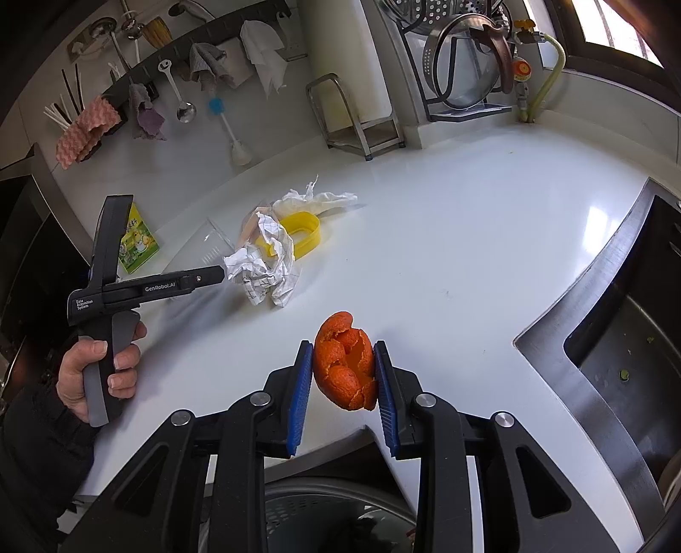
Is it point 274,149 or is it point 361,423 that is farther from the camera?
point 274,149

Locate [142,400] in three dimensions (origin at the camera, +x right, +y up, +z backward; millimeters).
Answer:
(-204, -112, -192)

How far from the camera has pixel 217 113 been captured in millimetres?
427

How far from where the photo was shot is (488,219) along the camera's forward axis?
0.675 feet

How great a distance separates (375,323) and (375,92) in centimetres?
30.6

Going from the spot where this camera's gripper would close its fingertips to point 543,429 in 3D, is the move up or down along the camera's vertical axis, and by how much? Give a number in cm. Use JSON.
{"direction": "down", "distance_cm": 3.2}

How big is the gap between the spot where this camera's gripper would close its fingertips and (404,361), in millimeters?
39

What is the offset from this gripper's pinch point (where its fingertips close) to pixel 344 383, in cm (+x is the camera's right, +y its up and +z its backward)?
(0.0, 0.1, 3.3)

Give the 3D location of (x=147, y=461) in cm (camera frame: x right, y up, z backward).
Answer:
(-5.3, -4.6, -4.4)

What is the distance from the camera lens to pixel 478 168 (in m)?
0.277

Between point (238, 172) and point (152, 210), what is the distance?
23.7 cm

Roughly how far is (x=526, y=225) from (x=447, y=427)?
20.3 centimetres

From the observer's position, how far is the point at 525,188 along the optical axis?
22.0 cm

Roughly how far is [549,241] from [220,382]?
287 millimetres

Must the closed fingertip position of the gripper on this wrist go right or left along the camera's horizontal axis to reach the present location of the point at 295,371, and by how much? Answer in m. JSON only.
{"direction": "left", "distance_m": 0.018}

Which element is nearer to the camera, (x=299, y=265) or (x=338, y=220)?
(x=299, y=265)

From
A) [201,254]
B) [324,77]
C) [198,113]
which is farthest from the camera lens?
[198,113]

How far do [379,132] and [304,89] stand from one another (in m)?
0.241

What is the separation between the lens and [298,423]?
75mm

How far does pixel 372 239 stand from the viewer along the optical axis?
240mm

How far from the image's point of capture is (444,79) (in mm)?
261

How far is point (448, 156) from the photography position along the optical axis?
0.326 meters

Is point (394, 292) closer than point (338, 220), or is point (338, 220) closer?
point (394, 292)

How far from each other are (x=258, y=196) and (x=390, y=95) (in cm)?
31.1

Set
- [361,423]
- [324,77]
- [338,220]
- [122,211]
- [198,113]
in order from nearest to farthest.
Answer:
1. [361,423]
2. [122,211]
3. [338,220]
4. [324,77]
5. [198,113]

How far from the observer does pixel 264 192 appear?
1.556ft

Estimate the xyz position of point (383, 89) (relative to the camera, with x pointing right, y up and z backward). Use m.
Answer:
(0.055, 0.266, -0.269)
